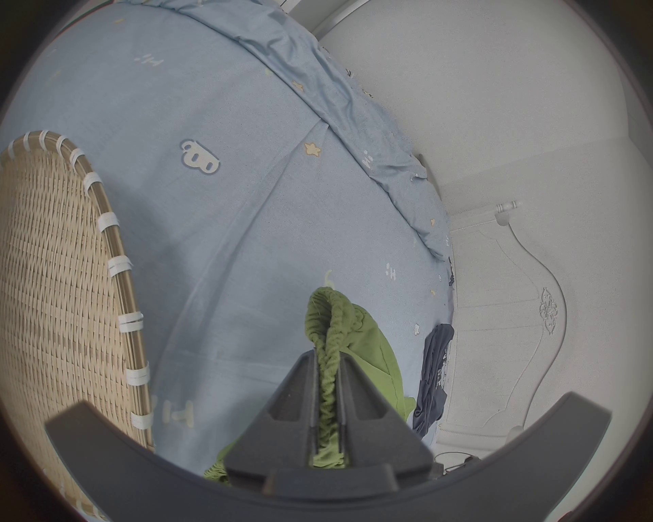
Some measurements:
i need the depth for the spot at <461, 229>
It's 103 cm away.

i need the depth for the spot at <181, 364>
It's 11 cm away.

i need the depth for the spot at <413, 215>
It's 53 cm away.

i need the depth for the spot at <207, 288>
It's 14 cm away.

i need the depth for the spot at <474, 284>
It's 83 cm away.

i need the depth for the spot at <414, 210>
It's 53 cm away.

